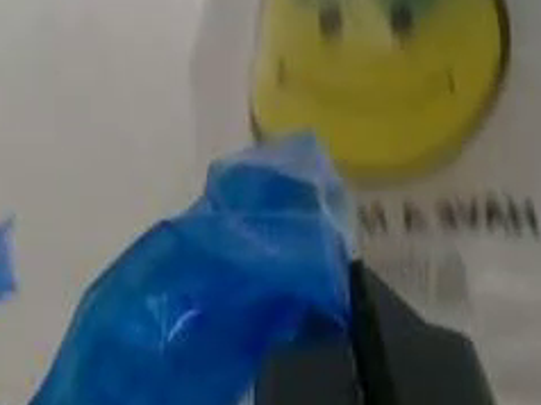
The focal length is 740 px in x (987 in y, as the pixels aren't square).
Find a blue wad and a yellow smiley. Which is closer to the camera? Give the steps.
Blue wad: pixel (171, 337), depth ~ 12.7 cm
Yellow smiley: pixel (383, 19), depth ~ 40.3 cm
Compare the depths: 12.7 < 40.3
Closer to the camera: blue wad
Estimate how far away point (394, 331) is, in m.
0.113
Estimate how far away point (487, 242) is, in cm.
45.7
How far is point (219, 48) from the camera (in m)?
0.473
